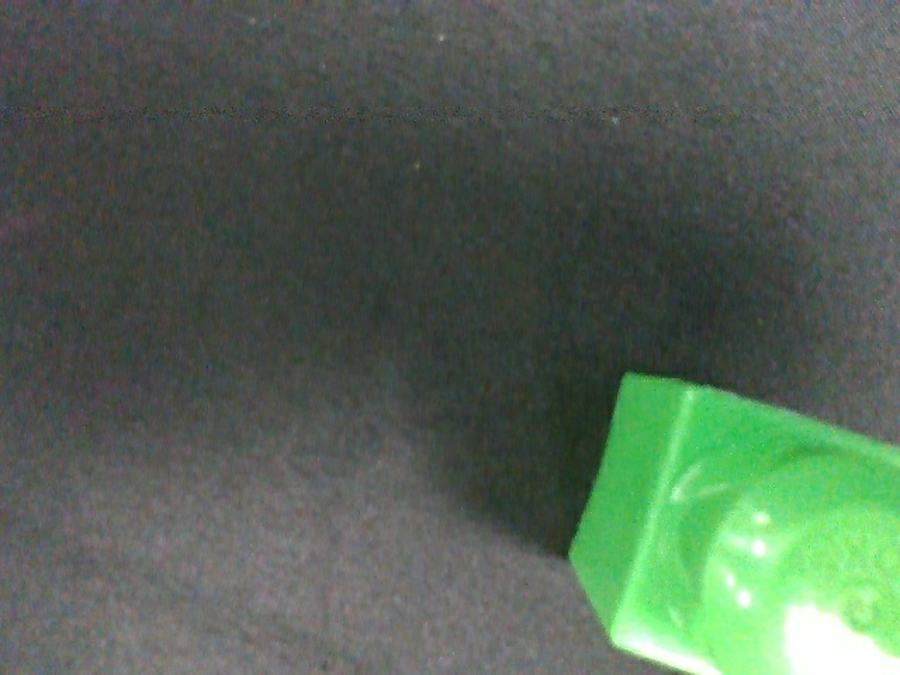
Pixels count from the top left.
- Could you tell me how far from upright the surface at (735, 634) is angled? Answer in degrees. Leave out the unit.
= 43
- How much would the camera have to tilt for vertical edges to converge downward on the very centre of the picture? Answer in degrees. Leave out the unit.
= 1
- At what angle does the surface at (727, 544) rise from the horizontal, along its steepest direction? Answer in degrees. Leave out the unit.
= 52
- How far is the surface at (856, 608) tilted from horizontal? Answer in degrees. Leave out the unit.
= 4
